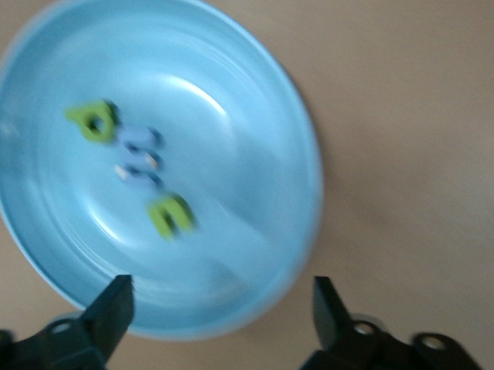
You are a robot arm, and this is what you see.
Compute the x-y correction (gripper frame, no approach) needed to point the gripper at the blue plate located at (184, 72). In mm, please. No need to be exact. Don't use digits.
twenty-one millimetres left and one hundred sixteen millimetres up
How much more must the gripper move forward for its fingers to be level with the blue plate? In mm, please. No need to be exact. Don't use digits.
twenty millimetres
